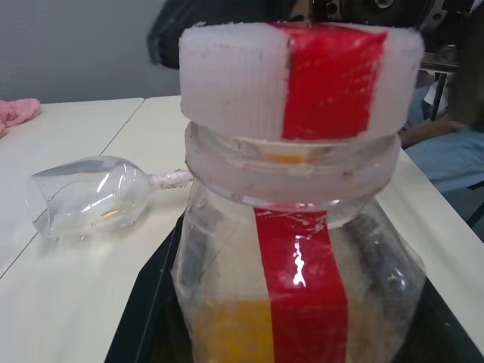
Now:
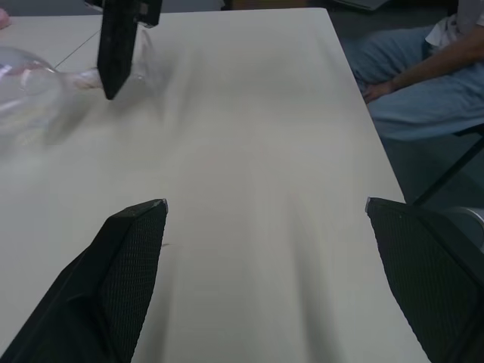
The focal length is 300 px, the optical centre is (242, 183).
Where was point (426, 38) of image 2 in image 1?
[424, 98]
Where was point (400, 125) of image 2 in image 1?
hidden
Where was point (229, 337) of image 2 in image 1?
out of view
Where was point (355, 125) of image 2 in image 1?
[433, 211]
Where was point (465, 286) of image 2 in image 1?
on the gripper
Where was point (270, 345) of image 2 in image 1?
out of view
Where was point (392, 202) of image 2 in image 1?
on the gripper
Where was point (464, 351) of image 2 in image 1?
on the gripper
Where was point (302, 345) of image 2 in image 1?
out of view
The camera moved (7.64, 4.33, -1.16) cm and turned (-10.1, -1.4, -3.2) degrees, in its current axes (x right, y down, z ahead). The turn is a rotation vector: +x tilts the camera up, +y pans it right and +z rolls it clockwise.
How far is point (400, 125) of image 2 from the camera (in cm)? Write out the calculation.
In image 1: hidden, so can't triangulate
Depth by eye ≈ 86.8 cm
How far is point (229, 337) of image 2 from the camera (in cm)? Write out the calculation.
In image 1: out of view, so can't triangulate
Depth by eye ≈ 15.2 cm
